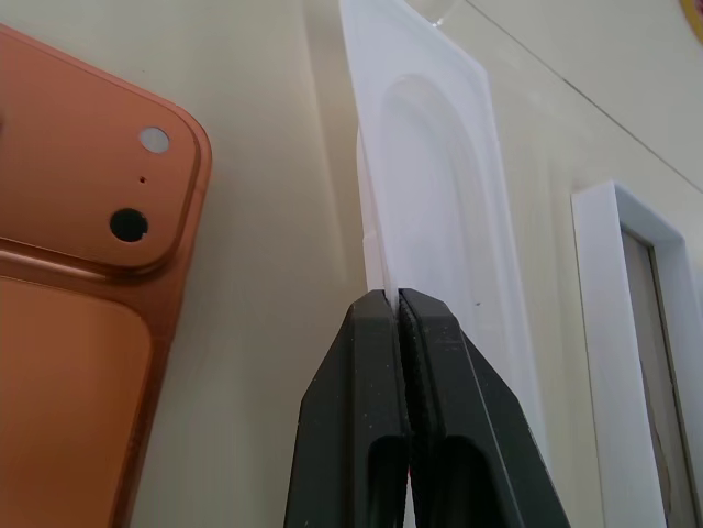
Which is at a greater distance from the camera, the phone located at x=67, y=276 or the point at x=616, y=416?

point at x=616, y=416

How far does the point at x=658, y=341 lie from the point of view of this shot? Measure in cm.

25.9

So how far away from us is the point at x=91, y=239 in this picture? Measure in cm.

8.2

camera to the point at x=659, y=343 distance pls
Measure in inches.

10.2

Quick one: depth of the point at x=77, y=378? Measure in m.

0.078

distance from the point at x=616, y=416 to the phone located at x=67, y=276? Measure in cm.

21.9

